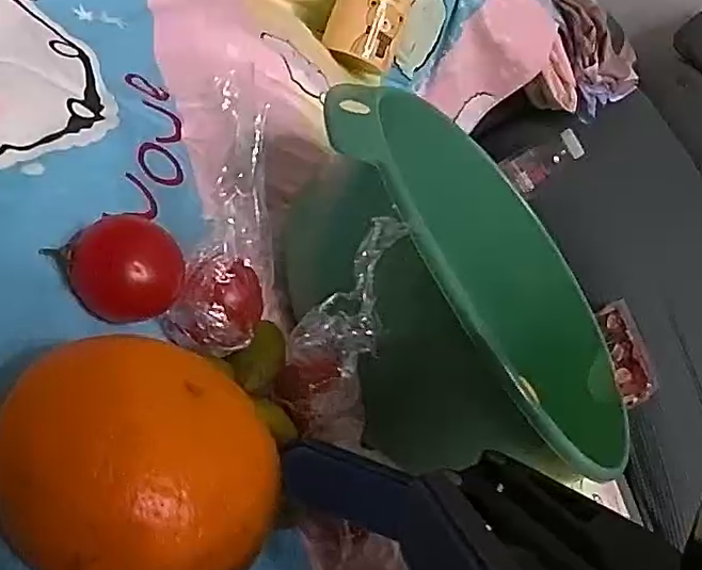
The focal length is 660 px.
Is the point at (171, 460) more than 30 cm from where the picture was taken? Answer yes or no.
no

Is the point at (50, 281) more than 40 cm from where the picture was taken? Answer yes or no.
no

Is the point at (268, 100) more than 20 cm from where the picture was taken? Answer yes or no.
yes

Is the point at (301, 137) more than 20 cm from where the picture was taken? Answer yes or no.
yes

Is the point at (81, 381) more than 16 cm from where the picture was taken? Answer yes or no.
no

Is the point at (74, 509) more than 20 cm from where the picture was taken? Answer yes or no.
no

